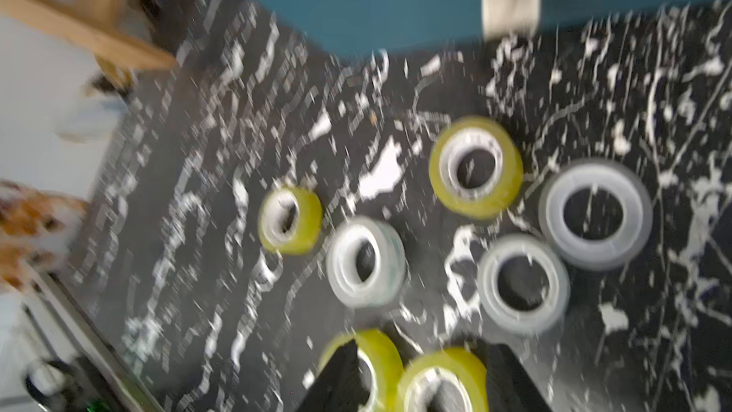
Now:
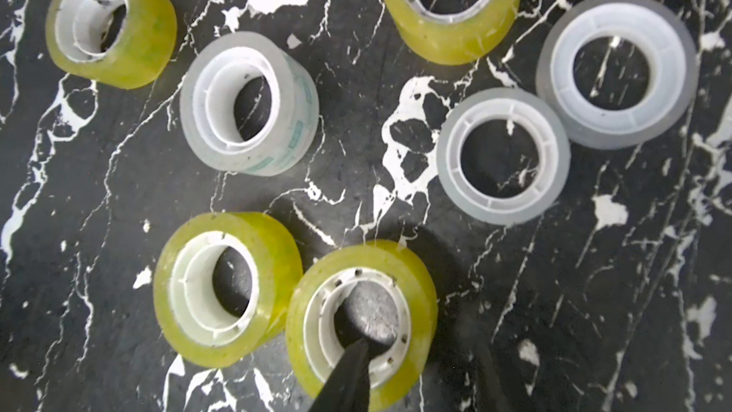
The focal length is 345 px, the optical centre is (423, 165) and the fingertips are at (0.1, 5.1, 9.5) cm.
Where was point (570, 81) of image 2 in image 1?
[562, 224]
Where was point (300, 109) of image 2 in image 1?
[393, 260]
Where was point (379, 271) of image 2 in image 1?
[449, 371]
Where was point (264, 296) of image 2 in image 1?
[380, 392]
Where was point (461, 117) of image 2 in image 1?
[492, 256]
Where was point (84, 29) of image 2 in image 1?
[275, 221]
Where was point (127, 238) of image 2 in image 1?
[299, 351]
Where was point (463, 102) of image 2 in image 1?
[493, 244]
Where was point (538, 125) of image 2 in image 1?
[543, 259]
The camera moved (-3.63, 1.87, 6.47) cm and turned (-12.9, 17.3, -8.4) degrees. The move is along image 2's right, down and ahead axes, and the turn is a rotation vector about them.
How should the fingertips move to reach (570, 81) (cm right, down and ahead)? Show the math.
In image 1: (562, 224)
Lens distortion: small
With the camera's turn undone = (562, 224) rotated by (12.9, -17.3, 8.4) degrees = (446, 155)
Parallax in x = 446 − 570 = -124 px
Pixels from centre = 446 − 423 = 23 px
Depth = (focal length × move right − pixels from centre × move ahead) ÷ parallax = (345 × (-3.63) − 23 × 6.47) ÷ (-124) = (-1252.35 − 148.81) ÷ (-124) = -1401.16 ÷ (-124) = 11.3 cm
Right of the camera ≈ 4.8 cm
Down from the camera ≈ -2.6 cm
Offset = (right, down, depth) − fingertips = (4.8, -2.6, 11.3) − (0.1, 5.1, 9.5) = (4.7, -7.7, 1.8) cm
Between the fingers? no
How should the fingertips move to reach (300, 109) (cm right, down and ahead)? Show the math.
In image 1: (393, 260)
Lens distortion: small, but non-square pixels can throw off triangulation
Depth by eye ≈ 12.4 cm
Right of the camera = (x − centre x) × depth ÷ focal length = (300 − 423) × 12.4 ÷ 345 = -4.4 cm
Down from the camera = (y − centre y) × depth ÷ focal length = (109 − 165) × 12.4 ÷ 345 = -2.0 cm
Offset = (right, down, depth) − fingertips = (-4.4, -2.0, 12.4) − (0.1, 5.1, 9.5) = (-4.5, -7.1, 2.9) cm
Between the fingers? no
